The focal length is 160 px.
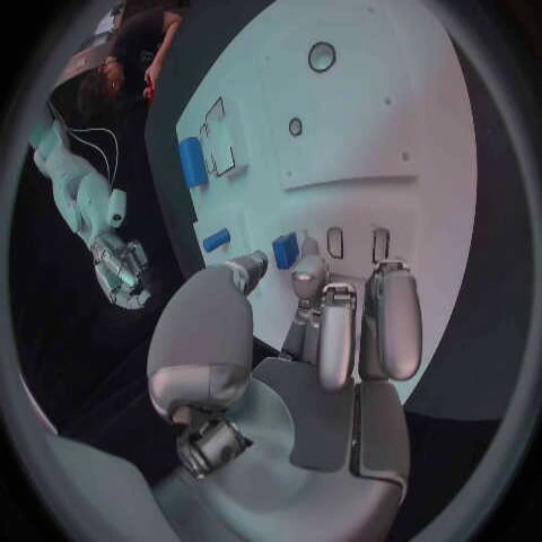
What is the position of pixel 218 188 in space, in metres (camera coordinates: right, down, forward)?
(-0.077, -0.096, 0.200)

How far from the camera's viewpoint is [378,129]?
0.070 metres

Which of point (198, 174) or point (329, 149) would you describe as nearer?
point (329, 149)

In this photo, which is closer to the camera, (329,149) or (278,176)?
(329,149)

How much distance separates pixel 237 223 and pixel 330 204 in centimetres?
12.2

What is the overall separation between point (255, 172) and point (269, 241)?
0.211ft

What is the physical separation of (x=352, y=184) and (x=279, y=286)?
0.431 feet

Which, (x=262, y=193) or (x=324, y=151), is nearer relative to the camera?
(x=324, y=151)

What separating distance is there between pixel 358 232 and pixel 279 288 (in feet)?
0.388

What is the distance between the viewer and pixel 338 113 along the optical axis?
0.264ft

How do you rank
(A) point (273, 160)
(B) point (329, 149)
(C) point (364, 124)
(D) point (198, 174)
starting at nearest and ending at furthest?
(C) point (364, 124) < (B) point (329, 149) < (A) point (273, 160) < (D) point (198, 174)

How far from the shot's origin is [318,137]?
0.318 ft

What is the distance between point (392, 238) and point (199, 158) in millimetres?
242

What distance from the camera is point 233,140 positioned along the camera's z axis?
0.136m

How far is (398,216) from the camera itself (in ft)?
0.283

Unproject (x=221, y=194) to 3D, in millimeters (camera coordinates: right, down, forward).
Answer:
(-72, -87, 200)

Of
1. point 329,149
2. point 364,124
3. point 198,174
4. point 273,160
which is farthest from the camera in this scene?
point 198,174

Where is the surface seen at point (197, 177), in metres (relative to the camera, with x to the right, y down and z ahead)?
(-0.108, -0.108, 0.189)

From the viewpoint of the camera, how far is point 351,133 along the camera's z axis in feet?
0.269

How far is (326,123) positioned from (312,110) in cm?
1.5

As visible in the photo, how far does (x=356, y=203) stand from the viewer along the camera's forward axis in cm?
10.4

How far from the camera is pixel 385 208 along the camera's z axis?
0.091m

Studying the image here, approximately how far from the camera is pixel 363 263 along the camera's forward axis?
115 mm
